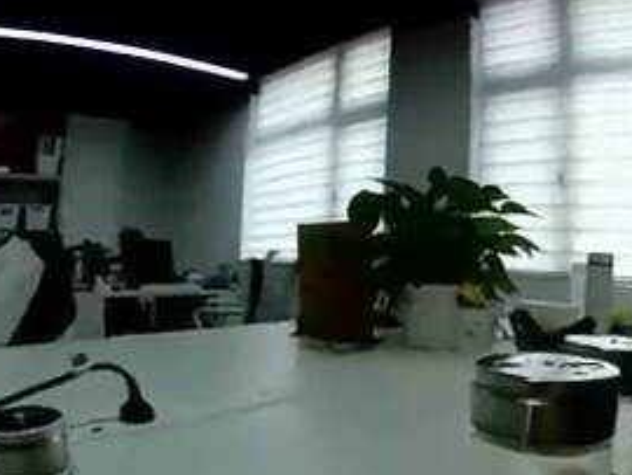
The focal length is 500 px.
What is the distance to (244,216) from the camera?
466.1 cm

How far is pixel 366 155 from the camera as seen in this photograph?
3.585 metres

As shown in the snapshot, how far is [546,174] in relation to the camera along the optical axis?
2.499 metres

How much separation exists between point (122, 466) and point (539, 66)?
2.900 m

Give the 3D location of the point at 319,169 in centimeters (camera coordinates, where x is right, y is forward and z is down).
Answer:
(2.0, 395.3, -54.6)

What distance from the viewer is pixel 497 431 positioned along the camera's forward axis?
0.473 feet

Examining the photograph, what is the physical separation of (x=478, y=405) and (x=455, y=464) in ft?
0.785

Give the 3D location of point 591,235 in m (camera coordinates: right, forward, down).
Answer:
(1.410, 2.283, -0.057)

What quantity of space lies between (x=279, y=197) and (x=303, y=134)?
58.2 centimetres

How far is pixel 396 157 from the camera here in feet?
10.776

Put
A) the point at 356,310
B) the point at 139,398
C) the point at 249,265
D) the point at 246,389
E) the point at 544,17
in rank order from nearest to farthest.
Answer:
the point at 139,398 < the point at 246,389 < the point at 356,310 < the point at 249,265 < the point at 544,17

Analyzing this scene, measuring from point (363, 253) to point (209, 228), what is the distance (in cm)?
422.4

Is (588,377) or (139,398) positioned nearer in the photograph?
(588,377)

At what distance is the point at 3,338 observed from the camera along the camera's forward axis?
0.984 meters

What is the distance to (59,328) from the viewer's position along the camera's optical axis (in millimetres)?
1095

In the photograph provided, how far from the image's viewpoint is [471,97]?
2867mm

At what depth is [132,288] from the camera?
3.003 metres

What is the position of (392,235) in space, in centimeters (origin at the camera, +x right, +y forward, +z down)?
(14.9, 96.5, -0.6)

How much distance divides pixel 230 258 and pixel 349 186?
160.0 cm

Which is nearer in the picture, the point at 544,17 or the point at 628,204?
the point at 628,204

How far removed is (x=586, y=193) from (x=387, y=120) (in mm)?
1500

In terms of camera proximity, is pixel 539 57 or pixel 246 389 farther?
pixel 539 57

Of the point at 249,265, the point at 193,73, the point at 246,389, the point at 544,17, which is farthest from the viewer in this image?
the point at 193,73
